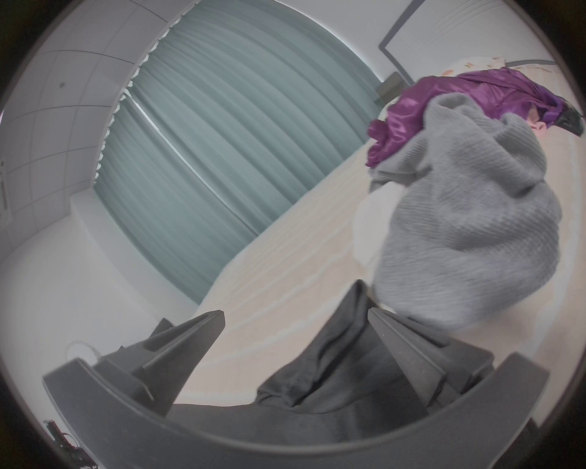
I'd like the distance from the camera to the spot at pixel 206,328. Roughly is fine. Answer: Somewhere near 7 centimeters.
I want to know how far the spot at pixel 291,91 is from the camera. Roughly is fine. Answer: About 98 centimeters.
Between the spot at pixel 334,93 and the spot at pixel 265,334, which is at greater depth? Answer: My answer is the spot at pixel 334,93.
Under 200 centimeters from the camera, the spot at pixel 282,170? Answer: yes
